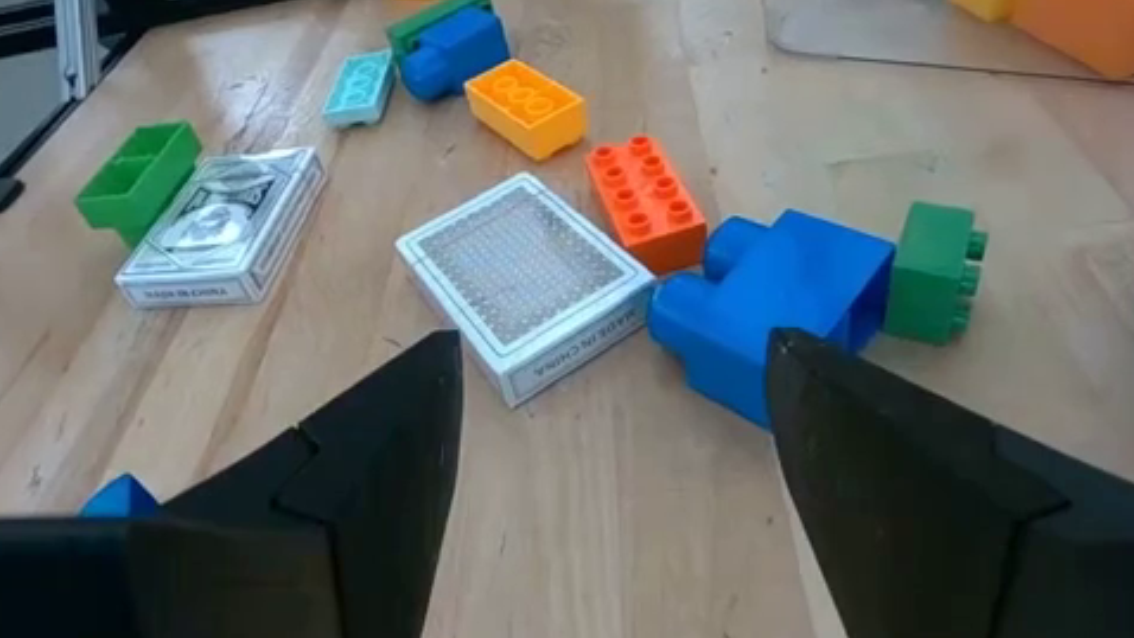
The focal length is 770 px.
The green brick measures 2.4 centimeters across.
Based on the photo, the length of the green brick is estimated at 4.4 centimeters.
